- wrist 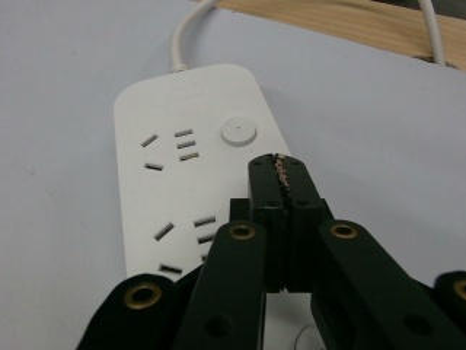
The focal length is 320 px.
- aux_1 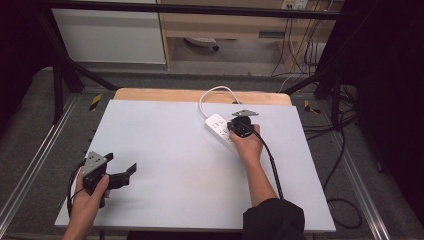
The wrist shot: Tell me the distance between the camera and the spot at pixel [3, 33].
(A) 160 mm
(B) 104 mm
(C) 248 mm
(C)
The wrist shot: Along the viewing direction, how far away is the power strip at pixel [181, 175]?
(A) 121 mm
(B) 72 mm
(A)
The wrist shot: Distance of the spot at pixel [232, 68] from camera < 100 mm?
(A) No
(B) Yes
(A)
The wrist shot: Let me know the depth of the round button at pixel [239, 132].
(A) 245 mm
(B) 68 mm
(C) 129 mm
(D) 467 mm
(C)
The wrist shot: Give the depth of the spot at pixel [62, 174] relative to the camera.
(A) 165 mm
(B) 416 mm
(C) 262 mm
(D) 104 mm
(A)
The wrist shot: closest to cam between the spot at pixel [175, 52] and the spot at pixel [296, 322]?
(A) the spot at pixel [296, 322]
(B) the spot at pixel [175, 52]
(A)
